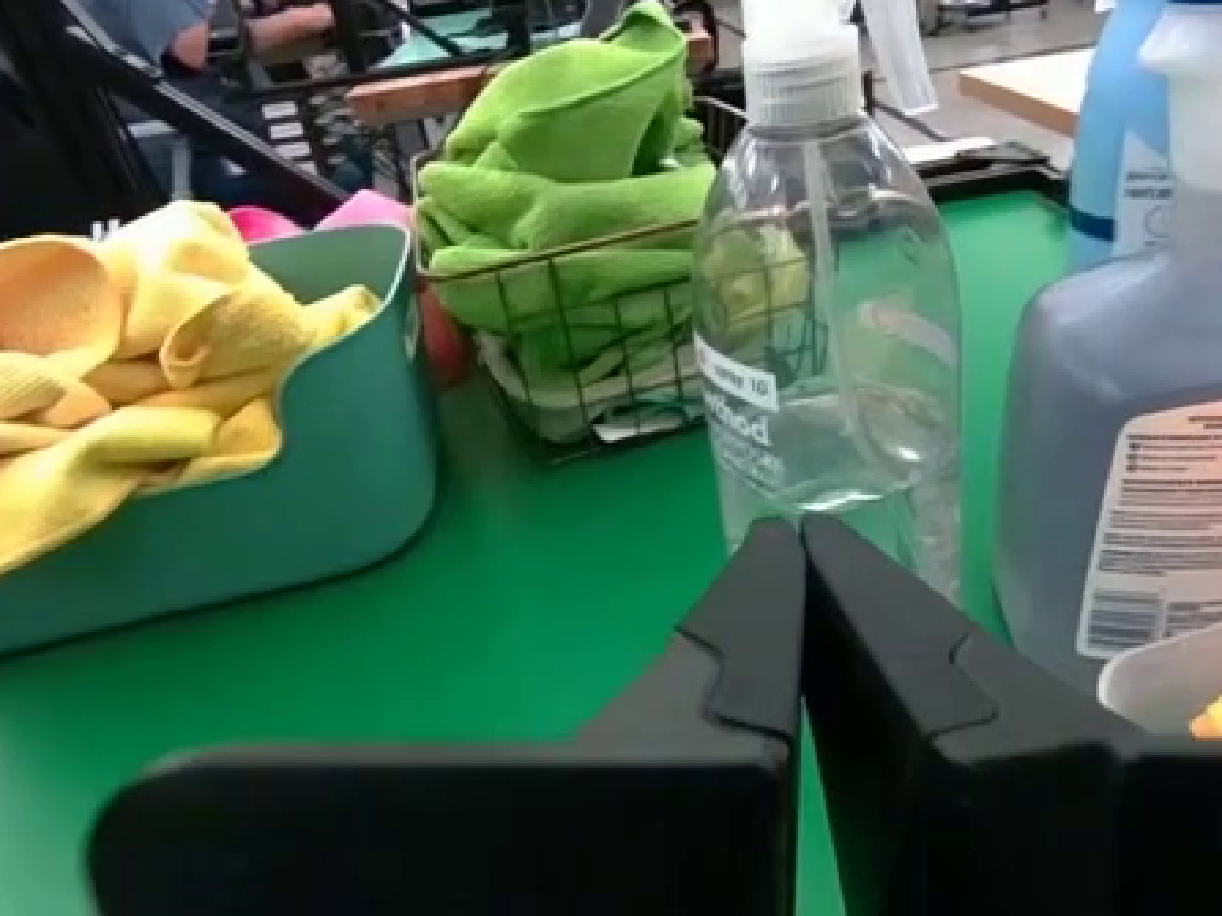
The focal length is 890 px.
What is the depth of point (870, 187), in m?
0.24
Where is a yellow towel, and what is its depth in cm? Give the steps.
Position in the image: (66, 392)
Edge pixels: (26, 238), (133, 493)
Size in the image = sqrt((133 - 26)**2 + (493 - 238)**2) = 277 px
Real size ~ 10.9 cm
Distance = focal length * real size / size in the image = 890 * 10.9 / 277 = 35.0 cm
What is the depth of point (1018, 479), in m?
0.29
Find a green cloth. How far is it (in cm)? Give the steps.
Position in the image: (572, 165)
Edge pixels: (534, 56), (607, 373)
Size in the image = sqrt((607 - 534)**2 + (373 - 56)**2) = 325 px
Real size ~ 15.6 cm
Distance = focal length * real size / size in the image = 890 * 15.6 / 325 = 42.7 cm
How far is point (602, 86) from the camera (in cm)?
41.3
